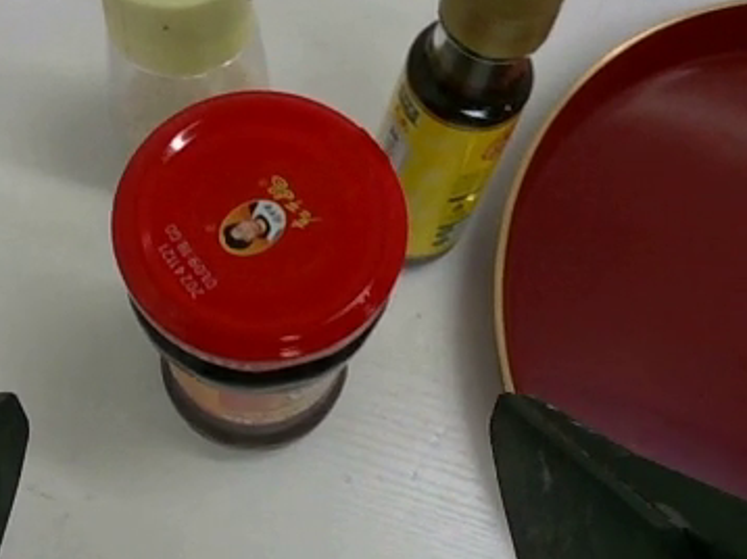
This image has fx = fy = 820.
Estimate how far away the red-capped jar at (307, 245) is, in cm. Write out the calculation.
Actual size ≈ 6.4 cm
Edge pixels: (137, 314), (404, 207)
Size in pixels = √((404 − 137)² + (314 − 207)²) = 288 px
Depth = focal length × actual size ÷ size in pixels = 820 × 6.4 ÷ 288 = 18.2 cm
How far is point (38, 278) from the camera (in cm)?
31.5
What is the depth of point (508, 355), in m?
0.294
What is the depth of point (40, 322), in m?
0.310
